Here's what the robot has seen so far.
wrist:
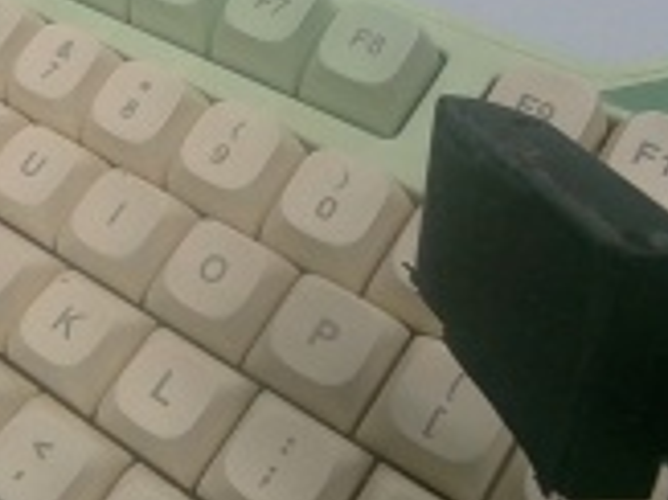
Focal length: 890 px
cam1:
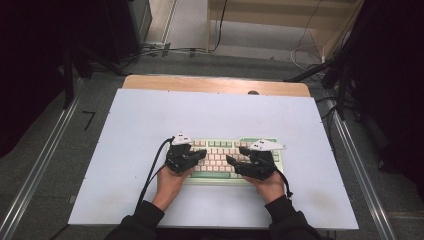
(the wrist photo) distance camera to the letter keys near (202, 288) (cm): 13
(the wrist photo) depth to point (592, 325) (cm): 8
